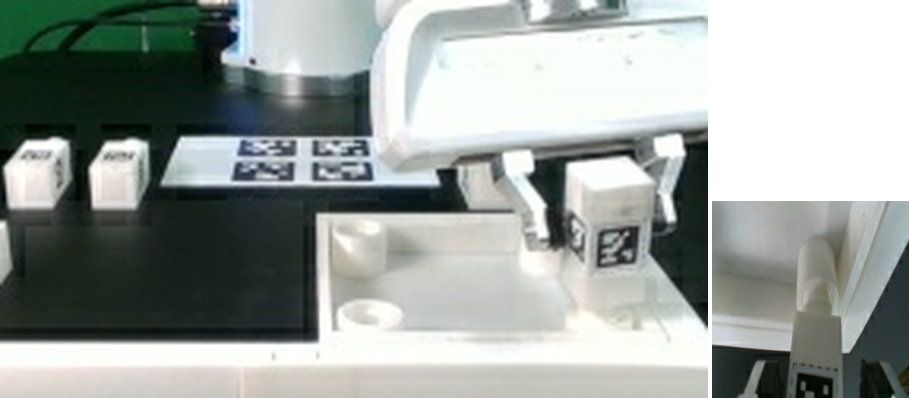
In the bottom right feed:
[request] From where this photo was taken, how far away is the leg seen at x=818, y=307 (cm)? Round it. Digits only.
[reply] 10
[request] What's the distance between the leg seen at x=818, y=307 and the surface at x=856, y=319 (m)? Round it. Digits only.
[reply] 0.04
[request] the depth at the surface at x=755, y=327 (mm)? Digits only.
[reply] 122
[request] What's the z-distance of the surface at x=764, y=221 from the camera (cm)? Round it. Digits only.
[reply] 11
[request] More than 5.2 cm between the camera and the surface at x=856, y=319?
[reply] yes
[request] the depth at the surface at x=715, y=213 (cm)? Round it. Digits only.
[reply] 10
